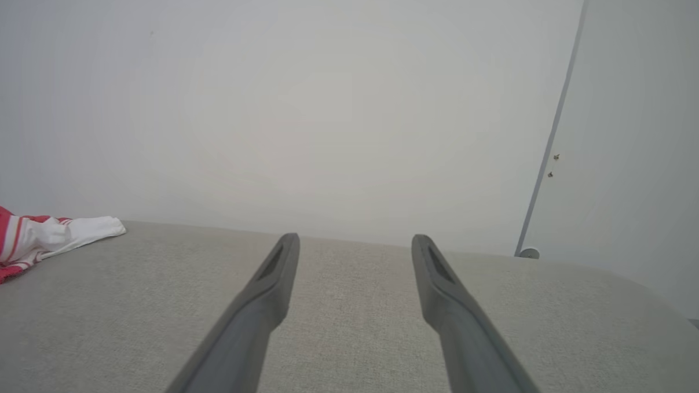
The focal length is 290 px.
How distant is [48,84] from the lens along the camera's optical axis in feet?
2.025

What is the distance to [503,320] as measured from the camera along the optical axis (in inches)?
12.10

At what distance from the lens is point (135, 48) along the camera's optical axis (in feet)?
1.847

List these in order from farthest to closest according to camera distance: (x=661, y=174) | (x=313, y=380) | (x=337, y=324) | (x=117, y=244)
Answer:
(x=661, y=174) → (x=117, y=244) → (x=337, y=324) → (x=313, y=380)

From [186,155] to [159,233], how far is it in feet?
0.710

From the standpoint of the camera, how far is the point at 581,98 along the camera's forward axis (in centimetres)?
52.4

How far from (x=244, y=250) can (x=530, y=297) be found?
391mm

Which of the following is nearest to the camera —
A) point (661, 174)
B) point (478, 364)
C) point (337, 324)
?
point (478, 364)

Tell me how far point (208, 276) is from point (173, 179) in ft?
1.297

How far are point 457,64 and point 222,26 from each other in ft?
1.436

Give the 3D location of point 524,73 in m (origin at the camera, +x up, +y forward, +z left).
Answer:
(0.212, 0.482, -0.303)

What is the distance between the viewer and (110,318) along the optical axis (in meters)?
0.299

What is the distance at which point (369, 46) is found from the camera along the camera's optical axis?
0.503 meters

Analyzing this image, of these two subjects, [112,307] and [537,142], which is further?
[537,142]

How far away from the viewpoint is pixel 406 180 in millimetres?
580

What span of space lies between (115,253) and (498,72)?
0.682 metres

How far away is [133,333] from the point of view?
11.09 inches

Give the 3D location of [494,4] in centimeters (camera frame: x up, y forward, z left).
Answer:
(31.7, 45.4, -23.8)

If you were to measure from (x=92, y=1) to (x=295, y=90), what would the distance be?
0.458 m

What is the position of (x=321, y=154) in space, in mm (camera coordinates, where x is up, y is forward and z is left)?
(86, 586, 58)

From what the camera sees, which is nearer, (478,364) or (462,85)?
(478,364)

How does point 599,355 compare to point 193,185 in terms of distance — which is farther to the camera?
point 193,185

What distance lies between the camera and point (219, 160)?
2.045 feet
